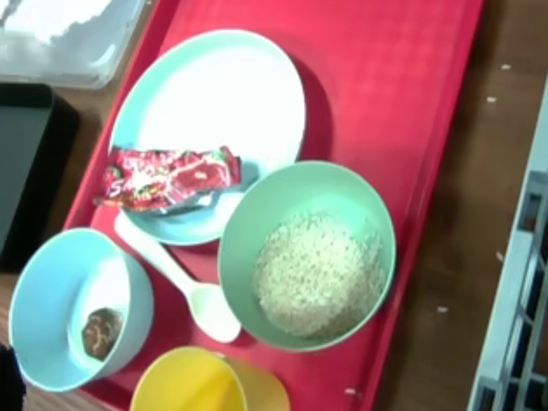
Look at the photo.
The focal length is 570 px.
Input: How far from the camera would you say the spot at pixel column 282, row 373 is?
(1) 38 cm
(2) 18 cm
Output: 1
Input: At what distance from the camera does the spot at pixel column 366, row 16 appear?
(1) 43 cm
(2) 80 cm
Output: 1
Input: Of the spot at pixel column 277, row 307 and the spot at pixel column 47, row 30, is the latter farther from the camera?
(1) No
(2) Yes
Output: 2
Input: distance from camera to the spot at pixel column 53, row 328?
(1) 46 cm
(2) 68 cm
(3) 99 cm
(4) 145 cm
Output: 1
